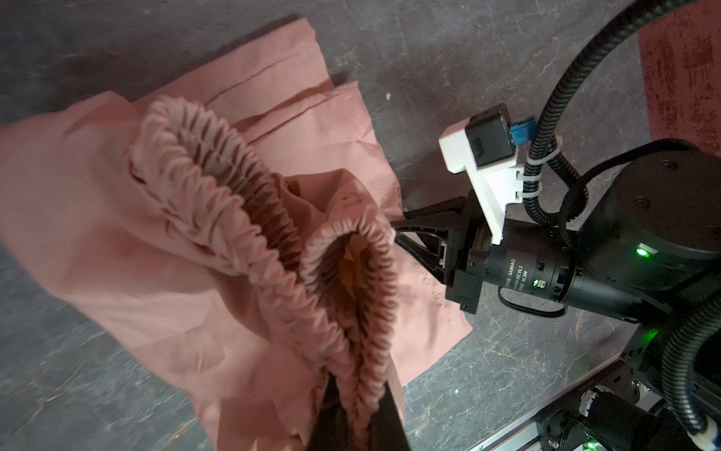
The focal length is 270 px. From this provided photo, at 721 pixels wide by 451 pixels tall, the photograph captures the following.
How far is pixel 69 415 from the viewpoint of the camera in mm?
224

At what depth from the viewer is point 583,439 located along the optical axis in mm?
391

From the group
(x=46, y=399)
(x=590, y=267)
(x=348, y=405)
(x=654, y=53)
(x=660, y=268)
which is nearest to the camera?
(x=348, y=405)

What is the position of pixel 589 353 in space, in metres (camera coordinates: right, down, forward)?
(0.351, 0.184, 0.418)

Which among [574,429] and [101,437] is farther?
[574,429]

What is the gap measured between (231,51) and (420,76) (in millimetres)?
204

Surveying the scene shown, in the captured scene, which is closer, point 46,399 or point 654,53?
point 46,399

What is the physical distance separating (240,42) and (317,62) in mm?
75

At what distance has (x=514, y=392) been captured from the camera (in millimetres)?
374

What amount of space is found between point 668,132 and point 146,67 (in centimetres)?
76.7

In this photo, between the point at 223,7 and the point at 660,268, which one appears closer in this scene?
the point at 660,268

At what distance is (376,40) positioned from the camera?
0.983 feet

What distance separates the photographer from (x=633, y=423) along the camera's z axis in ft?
1.104

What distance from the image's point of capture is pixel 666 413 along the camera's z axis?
1.062 ft

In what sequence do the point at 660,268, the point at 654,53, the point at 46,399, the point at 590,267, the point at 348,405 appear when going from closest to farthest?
the point at 348,405 < the point at 660,268 < the point at 590,267 < the point at 46,399 < the point at 654,53

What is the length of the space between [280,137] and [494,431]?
17.23 inches

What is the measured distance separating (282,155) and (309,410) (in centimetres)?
21.2

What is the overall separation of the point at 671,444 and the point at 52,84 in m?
0.684

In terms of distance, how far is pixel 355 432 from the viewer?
0.228ft

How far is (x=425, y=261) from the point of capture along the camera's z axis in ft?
0.866

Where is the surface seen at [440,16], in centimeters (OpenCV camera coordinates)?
(9.5, -23.5, 32.3)

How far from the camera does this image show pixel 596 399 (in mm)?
384

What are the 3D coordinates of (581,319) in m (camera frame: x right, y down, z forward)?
(0.333, 0.132, 0.410)
